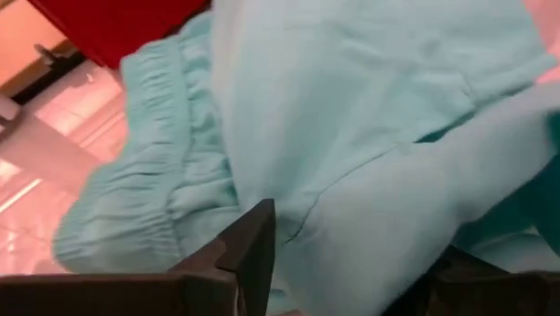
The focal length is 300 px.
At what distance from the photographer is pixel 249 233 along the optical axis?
0.251 ft

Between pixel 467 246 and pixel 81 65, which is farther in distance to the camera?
pixel 81 65

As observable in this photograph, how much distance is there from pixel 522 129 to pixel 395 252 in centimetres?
5.2

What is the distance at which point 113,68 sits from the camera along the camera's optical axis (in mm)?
376

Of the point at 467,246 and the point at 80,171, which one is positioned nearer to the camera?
the point at 467,246

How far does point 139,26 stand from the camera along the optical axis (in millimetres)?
346

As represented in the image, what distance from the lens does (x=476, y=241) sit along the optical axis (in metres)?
0.131

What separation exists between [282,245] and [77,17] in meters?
0.352

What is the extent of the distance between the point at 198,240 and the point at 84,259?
57 millimetres

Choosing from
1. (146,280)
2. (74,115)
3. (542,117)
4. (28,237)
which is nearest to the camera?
(146,280)

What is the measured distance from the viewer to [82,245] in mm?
145

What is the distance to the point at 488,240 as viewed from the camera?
5.13 inches

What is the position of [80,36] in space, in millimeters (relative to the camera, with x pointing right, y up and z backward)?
(-226, 138, -339)

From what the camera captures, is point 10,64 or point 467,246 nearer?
point 467,246

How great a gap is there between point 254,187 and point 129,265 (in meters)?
0.076

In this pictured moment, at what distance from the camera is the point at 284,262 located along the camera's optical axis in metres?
0.113

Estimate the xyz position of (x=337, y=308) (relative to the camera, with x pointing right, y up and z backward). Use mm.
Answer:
(18, -48, -93)

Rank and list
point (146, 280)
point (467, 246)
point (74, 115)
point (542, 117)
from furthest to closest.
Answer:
point (74, 115) > point (467, 246) > point (542, 117) > point (146, 280)

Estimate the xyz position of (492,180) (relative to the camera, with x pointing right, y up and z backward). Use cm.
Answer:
(5.8, -0.6, -7.9)

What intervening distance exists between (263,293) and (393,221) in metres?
0.041

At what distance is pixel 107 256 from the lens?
142 mm

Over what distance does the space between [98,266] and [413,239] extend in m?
0.145

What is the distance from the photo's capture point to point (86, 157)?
0.305 meters
